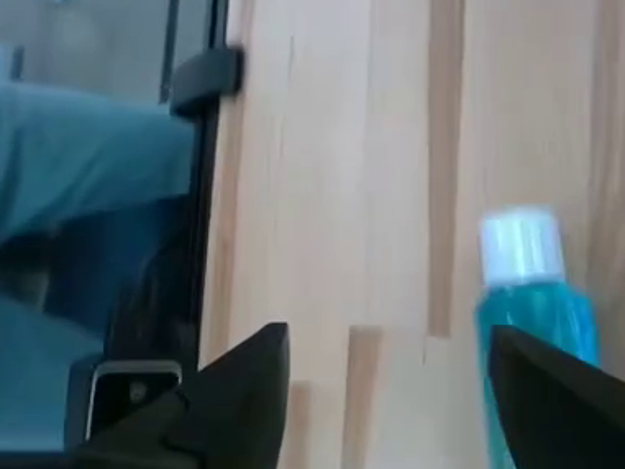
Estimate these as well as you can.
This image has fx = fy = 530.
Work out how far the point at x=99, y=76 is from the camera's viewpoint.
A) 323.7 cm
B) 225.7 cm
B

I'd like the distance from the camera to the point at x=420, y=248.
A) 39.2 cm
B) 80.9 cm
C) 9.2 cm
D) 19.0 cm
D

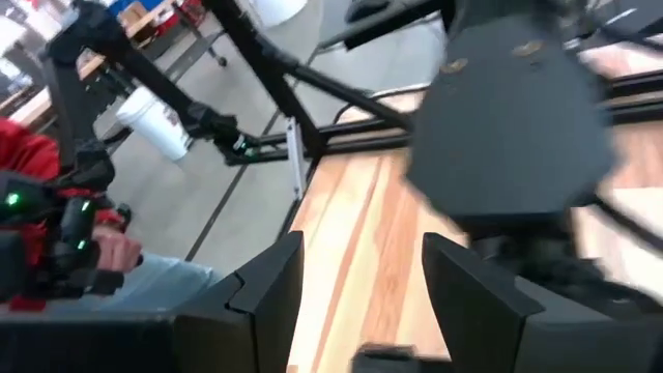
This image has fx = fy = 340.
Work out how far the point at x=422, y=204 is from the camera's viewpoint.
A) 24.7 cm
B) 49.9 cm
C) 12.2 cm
B

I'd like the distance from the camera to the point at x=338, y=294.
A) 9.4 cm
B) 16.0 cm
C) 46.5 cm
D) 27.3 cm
C

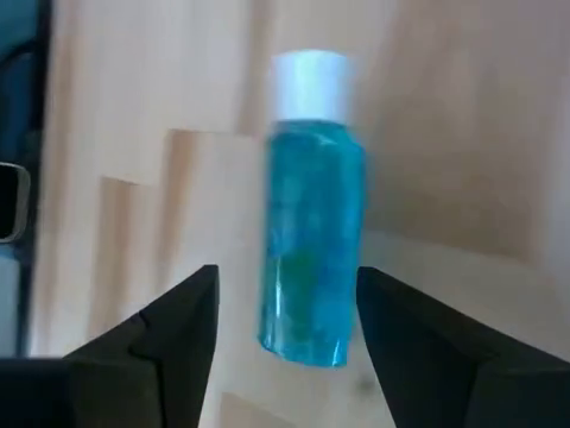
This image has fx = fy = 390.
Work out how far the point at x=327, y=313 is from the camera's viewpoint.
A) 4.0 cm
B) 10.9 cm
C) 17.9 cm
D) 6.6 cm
B

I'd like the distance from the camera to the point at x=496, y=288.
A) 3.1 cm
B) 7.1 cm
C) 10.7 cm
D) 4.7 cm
C

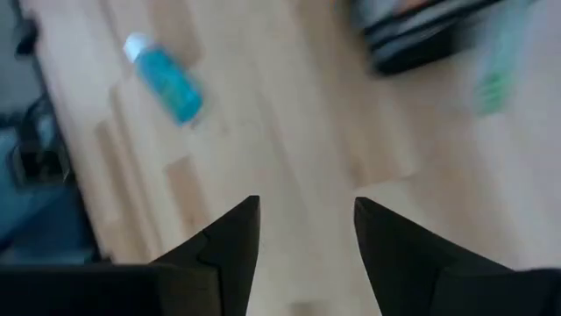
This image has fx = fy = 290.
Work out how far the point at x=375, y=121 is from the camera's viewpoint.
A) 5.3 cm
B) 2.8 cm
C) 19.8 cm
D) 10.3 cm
C

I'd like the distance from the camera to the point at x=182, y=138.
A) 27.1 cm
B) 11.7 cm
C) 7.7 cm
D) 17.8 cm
A

